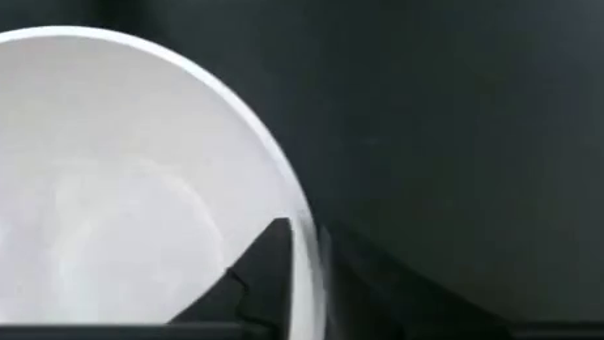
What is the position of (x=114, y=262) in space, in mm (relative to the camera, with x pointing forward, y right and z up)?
(150, -69, -34)

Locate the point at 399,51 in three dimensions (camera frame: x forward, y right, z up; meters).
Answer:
(0.225, 0.050, 0.062)

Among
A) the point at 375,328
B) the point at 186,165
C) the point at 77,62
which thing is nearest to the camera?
the point at 375,328

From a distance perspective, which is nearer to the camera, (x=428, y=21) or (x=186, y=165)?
(x=186, y=165)

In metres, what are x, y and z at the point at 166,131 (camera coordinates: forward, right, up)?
(0.139, -0.046, 0.013)

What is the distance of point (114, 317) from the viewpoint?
5.78 inches

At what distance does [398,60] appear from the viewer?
0.225 meters

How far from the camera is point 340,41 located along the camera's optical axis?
223 mm

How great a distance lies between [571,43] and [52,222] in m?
0.261

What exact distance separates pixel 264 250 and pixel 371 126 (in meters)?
0.147

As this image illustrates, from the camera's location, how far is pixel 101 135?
0.142 metres

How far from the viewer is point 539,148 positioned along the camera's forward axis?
224 mm

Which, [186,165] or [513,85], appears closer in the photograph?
[186,165]

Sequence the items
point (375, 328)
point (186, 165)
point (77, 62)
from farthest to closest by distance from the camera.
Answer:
point (186, 165), point (77, 62), point (375, 328)

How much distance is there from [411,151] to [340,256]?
0.478 ft

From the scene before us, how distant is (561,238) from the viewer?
0.220 metres

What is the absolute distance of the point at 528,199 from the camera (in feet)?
0.725

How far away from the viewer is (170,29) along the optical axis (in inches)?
8.59

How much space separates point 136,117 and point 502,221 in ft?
0.591

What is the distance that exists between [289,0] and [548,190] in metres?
0.164

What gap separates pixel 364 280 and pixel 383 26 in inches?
7.19

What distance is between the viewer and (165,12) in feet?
0.719

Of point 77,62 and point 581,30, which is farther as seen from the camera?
point 581,30
